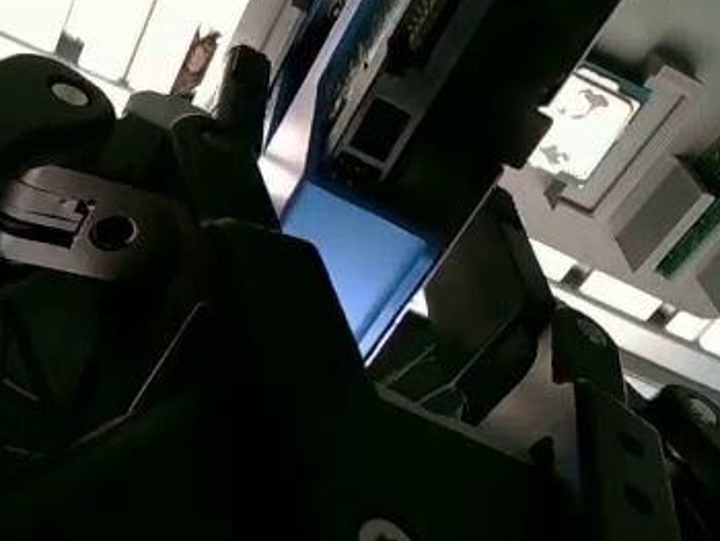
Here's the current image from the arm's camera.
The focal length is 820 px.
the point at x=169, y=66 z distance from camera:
26.5 centimetres.
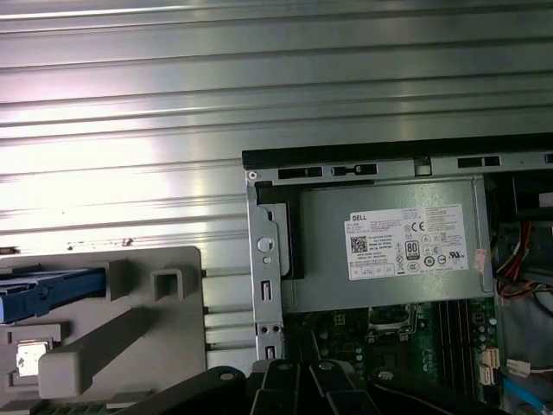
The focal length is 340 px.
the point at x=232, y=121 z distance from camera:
38.1 centimetres.
